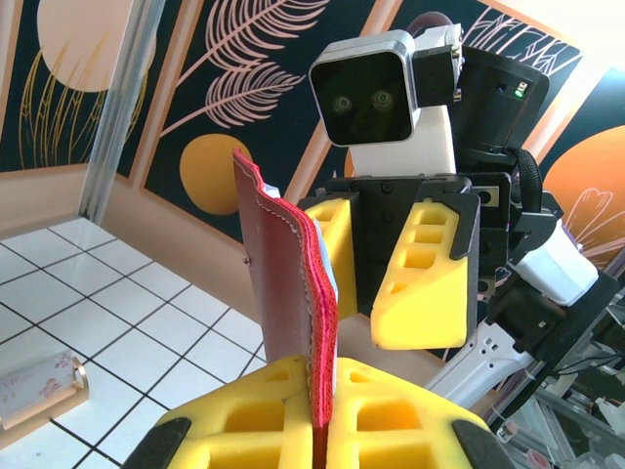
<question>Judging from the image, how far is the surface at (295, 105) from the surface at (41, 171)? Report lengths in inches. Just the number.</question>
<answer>20.3</answer>
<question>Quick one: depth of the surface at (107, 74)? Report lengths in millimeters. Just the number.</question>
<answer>780</answer>
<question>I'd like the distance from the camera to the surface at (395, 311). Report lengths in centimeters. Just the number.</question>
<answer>12.3</answer>
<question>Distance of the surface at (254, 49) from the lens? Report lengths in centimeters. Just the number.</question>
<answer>74.6</answer>
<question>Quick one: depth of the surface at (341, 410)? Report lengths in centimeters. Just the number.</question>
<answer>6.7</answer>
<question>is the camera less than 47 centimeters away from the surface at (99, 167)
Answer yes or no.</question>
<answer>no</answer>
